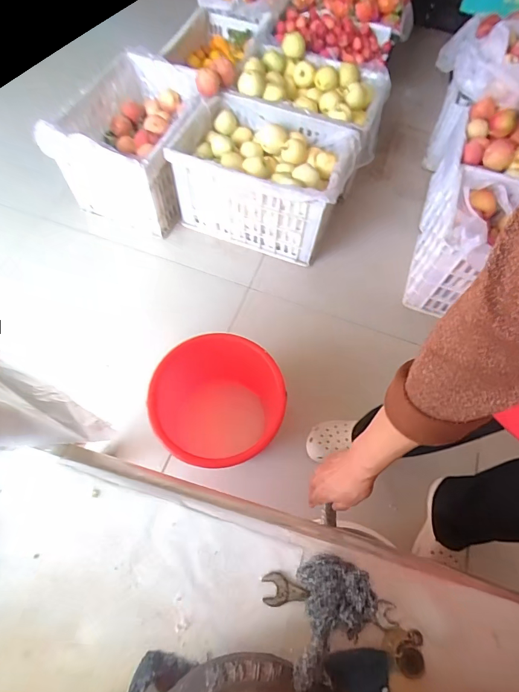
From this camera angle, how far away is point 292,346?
128.3cm

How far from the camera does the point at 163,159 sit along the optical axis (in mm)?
1085

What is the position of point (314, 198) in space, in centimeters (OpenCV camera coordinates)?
(15.0, -40.2, 103.0)

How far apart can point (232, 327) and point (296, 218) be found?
0.411 metres

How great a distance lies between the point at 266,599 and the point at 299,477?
0.670m

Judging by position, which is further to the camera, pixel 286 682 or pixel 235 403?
pixel 235 403

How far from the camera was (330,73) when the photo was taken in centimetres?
124.7

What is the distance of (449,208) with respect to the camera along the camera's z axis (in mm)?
1105

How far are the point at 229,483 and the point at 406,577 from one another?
680mm

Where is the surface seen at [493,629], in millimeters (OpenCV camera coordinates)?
(280, 338, 449)

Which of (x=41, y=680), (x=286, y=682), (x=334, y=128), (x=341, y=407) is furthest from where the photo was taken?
(x=341, y=407)

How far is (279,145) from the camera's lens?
1.161 metres

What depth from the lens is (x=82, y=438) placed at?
19.95 inches

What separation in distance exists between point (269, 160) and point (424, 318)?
78.2 centimetres

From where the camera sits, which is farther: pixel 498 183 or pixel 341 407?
pixel 341 407

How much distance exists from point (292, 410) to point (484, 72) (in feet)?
4.241

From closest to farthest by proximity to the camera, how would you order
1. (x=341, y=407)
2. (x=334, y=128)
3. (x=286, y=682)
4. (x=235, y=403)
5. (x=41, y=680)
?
1. (x=286, y=682)
2. (x=41, y=680)
3. (x=235, y=403)
4. (x=334, y=128)
5. (x=341, y=407)

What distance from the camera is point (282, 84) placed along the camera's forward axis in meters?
1.218

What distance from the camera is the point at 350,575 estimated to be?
0.426 meters

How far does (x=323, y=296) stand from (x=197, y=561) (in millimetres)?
996

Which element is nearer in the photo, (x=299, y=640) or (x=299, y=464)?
(x=299, y=640)

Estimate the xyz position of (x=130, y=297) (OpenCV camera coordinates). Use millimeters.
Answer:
(-460, -173, 1343)

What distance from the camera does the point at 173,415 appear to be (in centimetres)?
99.1
